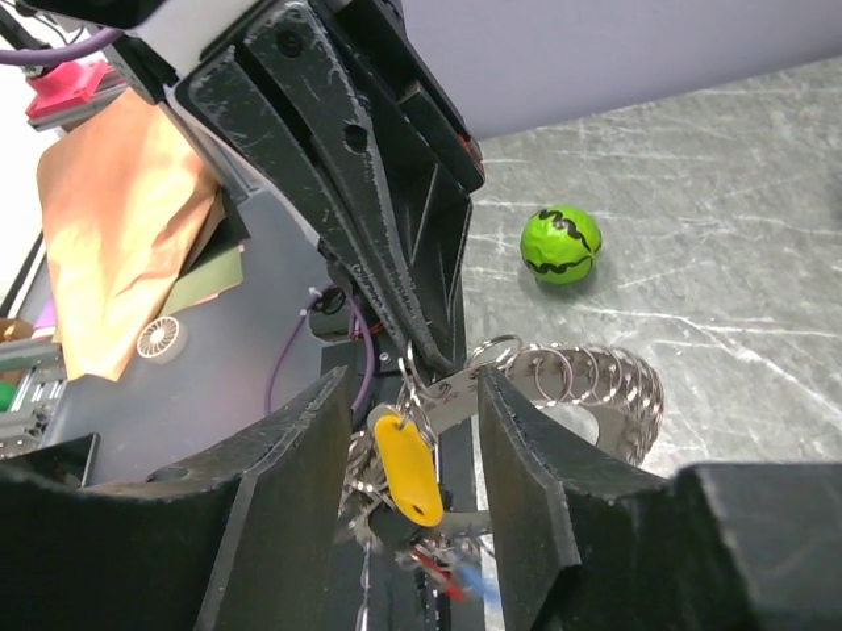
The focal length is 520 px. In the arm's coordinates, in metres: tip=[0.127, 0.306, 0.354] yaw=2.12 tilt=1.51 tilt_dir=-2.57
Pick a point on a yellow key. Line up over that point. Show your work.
Yellow key: at (404, 452)
Where the gripper would land: (439, 421)
Offset right in the picture ~ -0.012 m
Offset up in the picture ~ -0.009 m
Picture right, in the arm's axes = (cos(yaw), sin(yaw)) = (cos(2.12), sin(2.12)) = (-0.522, 0.853)
Picture up, in the arm's axes = (-sin(yaw), cos(yaw)) = (-0.853, -0.522)
Move = offset right * picture right + offset up * picture up = -0.012 * (-0.522, 0.853) + (-0.009) * (-0.853, -0.522) = (0.014, -0.006) m
Target = tip + move = (0.127, 0.306) + (0.014, -0.006) = (0.141, 0.300) m
Length of the move = sqrt(0.014**2 + (-0.006)**2) = 0.015 m
Lined up already (within 0.02 m)? 0.015 < 0.02, so yes
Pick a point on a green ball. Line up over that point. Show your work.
Green ball: at (562, 237)
Where the gripper would land: (439, 421)
Offset right in the picture ~ 0.066 m
Offset up in the picture ~ 0.288 m
Picture right, in the arm's axes = (cos(yaw), sin(yaw)) = (cos(2.12), sin(2.12)) = (-0.522, 0.853)
Picture up, in the arm's axes = (-sin(yaw), cos(yaw)) = (-0.853, -0.522)
Move = offset right * picture right + offset up * picture up = 0.066 * (-0.522, 0.853) + 0.288 * (-0.853, -0.522) = (-0.280, -0.094) m
Target = tip + move = (0.127, 0.306) + (-0.280, -0.094) = (-0.153, 0.212) m
Length of the move = sqrt((-0.280)**2 + (-0.094)**2) = 0.295 m
Lined up already (within 0.02 m)? 0.295 >= 0.02, so no
